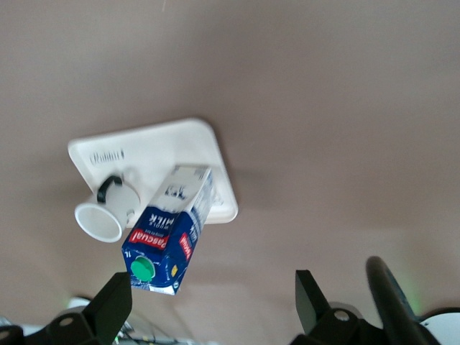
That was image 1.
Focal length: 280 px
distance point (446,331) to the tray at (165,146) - 66 cm.
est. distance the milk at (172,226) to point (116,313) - 27 cm.
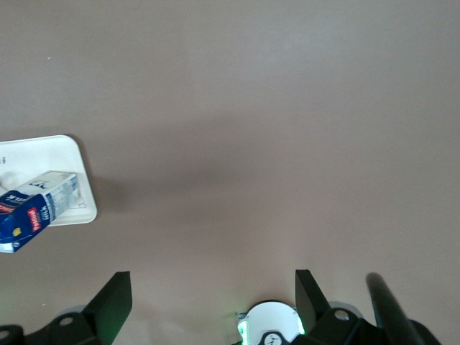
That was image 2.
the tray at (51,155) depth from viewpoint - 64 cm.
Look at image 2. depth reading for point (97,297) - 12 cm.
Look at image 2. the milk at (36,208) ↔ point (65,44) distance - 34 cm.
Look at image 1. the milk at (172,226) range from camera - 39 cm.
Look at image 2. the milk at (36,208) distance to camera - 53 cm.
